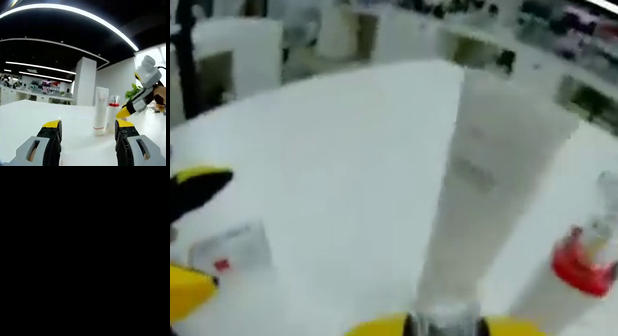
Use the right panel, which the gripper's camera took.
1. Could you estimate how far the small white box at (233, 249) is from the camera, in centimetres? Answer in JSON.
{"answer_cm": 21.5}
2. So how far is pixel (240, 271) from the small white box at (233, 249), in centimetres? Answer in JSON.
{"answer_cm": 2.6}
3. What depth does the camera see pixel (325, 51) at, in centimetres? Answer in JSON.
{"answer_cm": 333.6}
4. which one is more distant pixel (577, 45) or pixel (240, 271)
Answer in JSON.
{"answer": "pixel (577, 45)"}
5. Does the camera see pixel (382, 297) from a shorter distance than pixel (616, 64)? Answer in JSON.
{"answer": true}
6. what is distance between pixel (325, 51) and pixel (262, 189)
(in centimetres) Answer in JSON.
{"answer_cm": 347.8}
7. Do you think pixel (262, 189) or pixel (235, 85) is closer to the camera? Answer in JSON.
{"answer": "pixel (262, 189)"}
